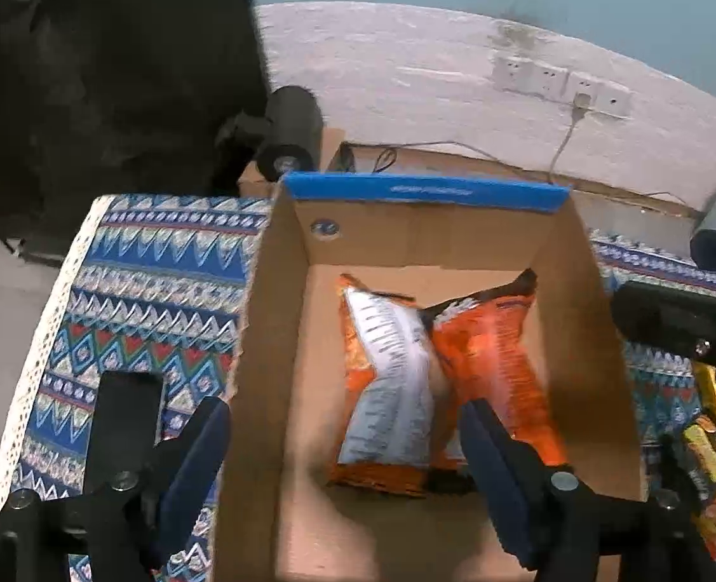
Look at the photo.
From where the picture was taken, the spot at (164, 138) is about 0.508 m away.
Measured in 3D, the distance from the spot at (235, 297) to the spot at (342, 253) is 0.108 m.
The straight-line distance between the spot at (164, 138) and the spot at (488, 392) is 0.552 m.
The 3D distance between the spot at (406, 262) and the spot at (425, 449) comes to 0.173 m.
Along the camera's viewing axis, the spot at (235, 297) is 0.353 m out.
